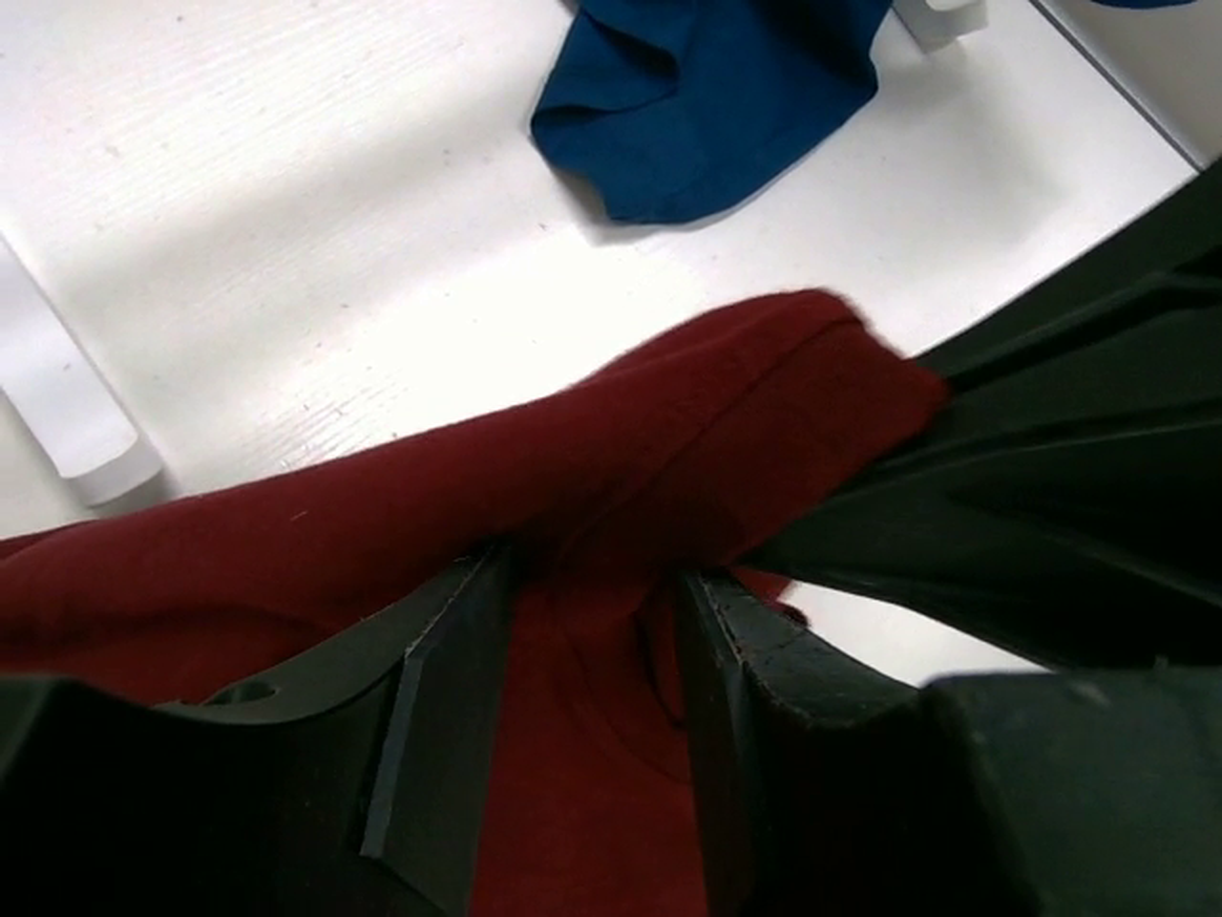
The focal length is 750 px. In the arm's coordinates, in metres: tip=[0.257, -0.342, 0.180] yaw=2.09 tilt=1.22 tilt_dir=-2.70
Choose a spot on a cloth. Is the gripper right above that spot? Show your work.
Cloth: pixel (680, 104)
Spot straight below the gripper: (587, 550)
Offset right in the picture ≈ 0.071 m
Offset up in the picture ≈ 0.267 m
Picture right, in the arm's axes = (cos(yaw), sin(yaw)) = (cos(2.09), sin(2.09)) = (-0.496, 0.868)
Picture up, in the arm's axes = (-sin(yaw), cos(yaw)) = (-0.868, -0.496)
Move = offset right * picture right + offset up * picture up = 0.071 * (-0.496, 0.868) + 0.267 * (-0.868, -0.496) = (-0.267, -0.071) m
Target = tip + move = (0.257, -0.342) + (-0.267, -0.071) = (-0.010, -0.413) m
Length of the move = sqrt((-0.267)^2 + (-0.071)^2) = 0.276 m
Lined up (within 0.02 m)? 0.276 >= 0.02, so no
